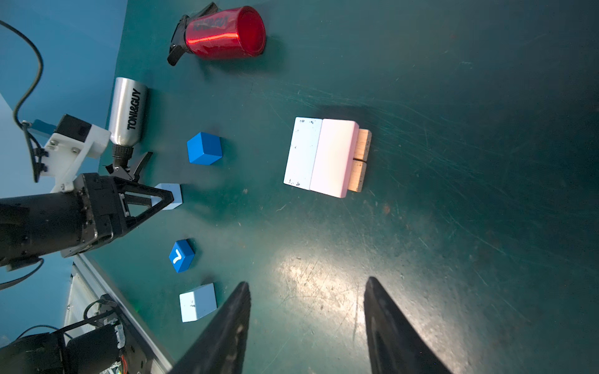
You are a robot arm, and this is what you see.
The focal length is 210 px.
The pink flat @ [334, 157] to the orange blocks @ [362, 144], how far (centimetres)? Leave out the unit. 2.7
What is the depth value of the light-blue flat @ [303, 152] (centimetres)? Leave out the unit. 19.2
